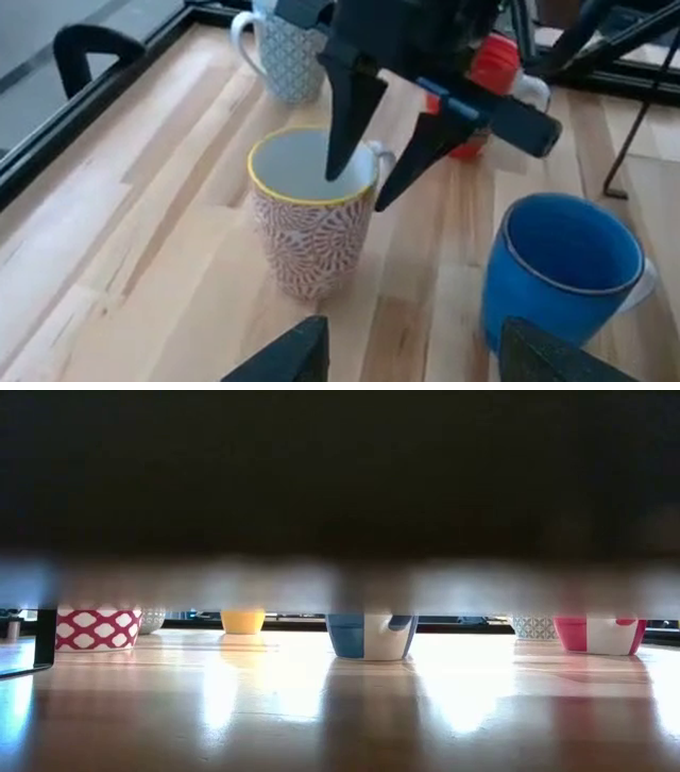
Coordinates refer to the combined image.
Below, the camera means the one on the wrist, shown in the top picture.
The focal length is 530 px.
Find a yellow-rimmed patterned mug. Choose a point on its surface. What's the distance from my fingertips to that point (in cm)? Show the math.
Where the fingertips would meet: at (422, 341), depth: about 11.0 cm
Yellow-rimmed patterned mug: at (317, 209), depth: about 32.3 cm
Forward = object depth - fingertip depth = 32.3 - 11.0 = 21.3 cm
Right of the fingertips: about -4.5 cm
Down from the fingertips: about -4.3 cm
Distance = sqrt(forward^2 + right^2 + down^2) = sqrt(21.3^2 + (-4.5)^2 + (-4.3)^2) = 22.2 cm
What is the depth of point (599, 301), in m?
0.299
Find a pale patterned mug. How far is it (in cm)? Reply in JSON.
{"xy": [285, 49], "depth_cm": 53.3}
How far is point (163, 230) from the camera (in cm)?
43.6
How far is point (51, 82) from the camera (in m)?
2.118
